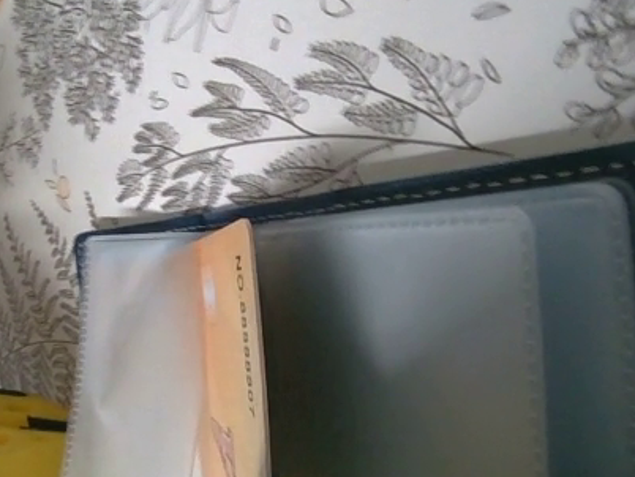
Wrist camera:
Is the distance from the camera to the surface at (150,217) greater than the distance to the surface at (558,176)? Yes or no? Yes.
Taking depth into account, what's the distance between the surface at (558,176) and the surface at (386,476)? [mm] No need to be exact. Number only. 54
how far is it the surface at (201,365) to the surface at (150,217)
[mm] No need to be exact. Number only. 43
